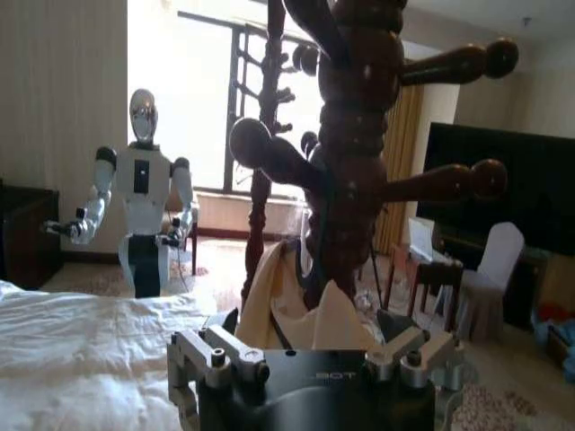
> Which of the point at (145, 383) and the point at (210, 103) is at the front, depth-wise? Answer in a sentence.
Depth-wise, of the point at (145, 383) and the point at (210, 103), the nearer is the point at (145, 383).
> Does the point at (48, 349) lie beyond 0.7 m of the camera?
yes
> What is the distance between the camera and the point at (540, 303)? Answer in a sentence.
The z-distance from the camera to the point at (540, 303) is 3.53 m.
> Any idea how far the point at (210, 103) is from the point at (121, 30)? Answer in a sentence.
Taking depth into account, the point at (210, 103) and the point at (121, 30) are 1.45 m apart.
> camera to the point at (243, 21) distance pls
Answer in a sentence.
Relative to the camera, the point at (243, 21) sits at a depth of 4.10 m.
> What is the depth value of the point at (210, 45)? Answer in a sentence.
The point at (210, 45) appears at a camera distance of 4.14 m.
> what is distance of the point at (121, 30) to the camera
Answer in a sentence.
The distance from the camera to the point at (121, 30) is 2.94 m.
